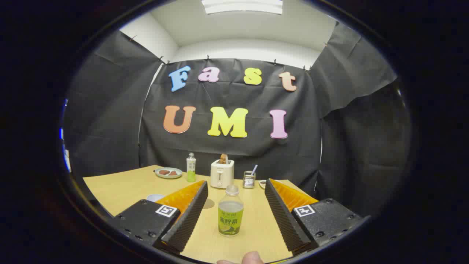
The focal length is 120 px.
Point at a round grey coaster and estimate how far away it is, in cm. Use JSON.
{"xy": [209, 203], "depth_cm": 41.5}
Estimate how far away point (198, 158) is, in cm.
89.8
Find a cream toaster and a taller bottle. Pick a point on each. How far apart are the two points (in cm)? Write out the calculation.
Cream toaster: pixel (222, 174), depth ~ 61.6 cm
Taller bottle: pixel (191, 168), depth ~ 67.7 cm
Gap across the image ~ 20.9 cm
Depth gap = 67.7 - 61.6 = 6.1 cm
Distance = sqrt(gap across the image**2 + depth gap**2) = sqrt(20.9**2 + 6.1**2) = 21.8 cm
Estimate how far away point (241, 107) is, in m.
0.98
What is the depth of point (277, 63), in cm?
105.8
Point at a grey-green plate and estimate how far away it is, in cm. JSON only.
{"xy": [168, 172], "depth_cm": 67.1}
